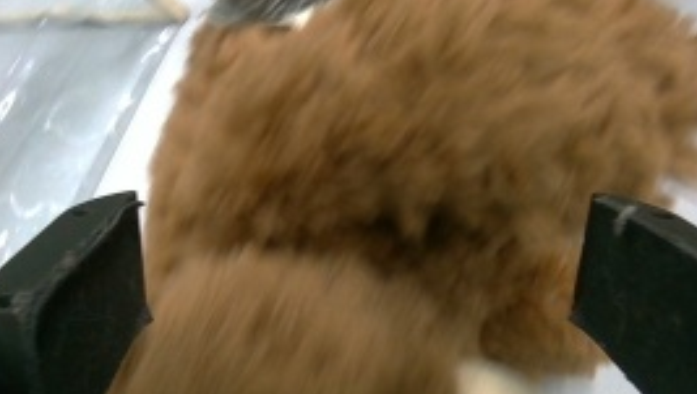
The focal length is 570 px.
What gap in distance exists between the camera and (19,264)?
67 mm

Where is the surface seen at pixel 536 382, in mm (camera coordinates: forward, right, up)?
(199, 64, -63)

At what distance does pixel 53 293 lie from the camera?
0.062 meters

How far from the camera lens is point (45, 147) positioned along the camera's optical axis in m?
0.303

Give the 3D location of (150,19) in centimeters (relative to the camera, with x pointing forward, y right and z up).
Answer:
(34.2, -12.4, 11.0)

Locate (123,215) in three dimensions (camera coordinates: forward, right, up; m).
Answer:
(0.084, -0.034, -0.003)

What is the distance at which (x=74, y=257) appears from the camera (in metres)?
0.069

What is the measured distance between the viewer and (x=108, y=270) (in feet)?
0.249

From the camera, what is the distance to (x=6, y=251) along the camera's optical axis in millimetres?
269

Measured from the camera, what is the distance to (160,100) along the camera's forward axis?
0.307 metres

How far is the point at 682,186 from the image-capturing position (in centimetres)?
23.2

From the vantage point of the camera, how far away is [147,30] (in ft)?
1.118
